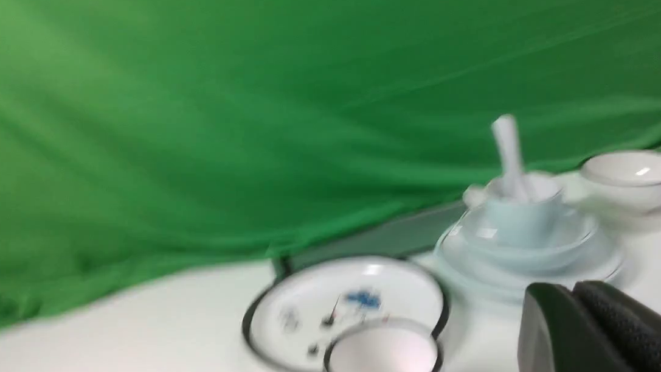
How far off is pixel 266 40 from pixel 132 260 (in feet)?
0.98

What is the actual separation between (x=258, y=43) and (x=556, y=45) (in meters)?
0.39

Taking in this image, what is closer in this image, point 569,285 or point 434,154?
point 569,285

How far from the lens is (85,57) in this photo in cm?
58.9

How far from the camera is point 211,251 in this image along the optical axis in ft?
2.19

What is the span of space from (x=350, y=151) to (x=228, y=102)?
0.516 ft

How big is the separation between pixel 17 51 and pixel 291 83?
0.28 metres

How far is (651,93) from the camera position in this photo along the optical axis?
30.26 inches

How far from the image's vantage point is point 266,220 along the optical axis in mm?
677

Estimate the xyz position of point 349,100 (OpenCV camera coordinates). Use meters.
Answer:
(0.024, -0.103, 0.662)

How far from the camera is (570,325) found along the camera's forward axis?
3.75 inches

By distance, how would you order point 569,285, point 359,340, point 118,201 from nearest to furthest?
point 359,340
point 569,285
point 118,201

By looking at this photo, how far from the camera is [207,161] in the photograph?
0.64 meters

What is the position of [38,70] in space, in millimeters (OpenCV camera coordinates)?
(-302, -119, 584)

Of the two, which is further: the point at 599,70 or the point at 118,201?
the point at 599,70

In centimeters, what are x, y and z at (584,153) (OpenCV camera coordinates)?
(35.8, -4.6, 76.4)

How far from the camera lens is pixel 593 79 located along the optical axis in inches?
29.10

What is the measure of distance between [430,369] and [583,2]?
1.875ft

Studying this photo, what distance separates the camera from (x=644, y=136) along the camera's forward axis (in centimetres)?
77.9

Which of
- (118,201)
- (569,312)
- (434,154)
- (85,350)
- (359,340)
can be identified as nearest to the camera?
(569,312)

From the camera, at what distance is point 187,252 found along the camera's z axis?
0.67m

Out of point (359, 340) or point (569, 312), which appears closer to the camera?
point (569, 312)

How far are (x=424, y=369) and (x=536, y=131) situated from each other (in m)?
0.48
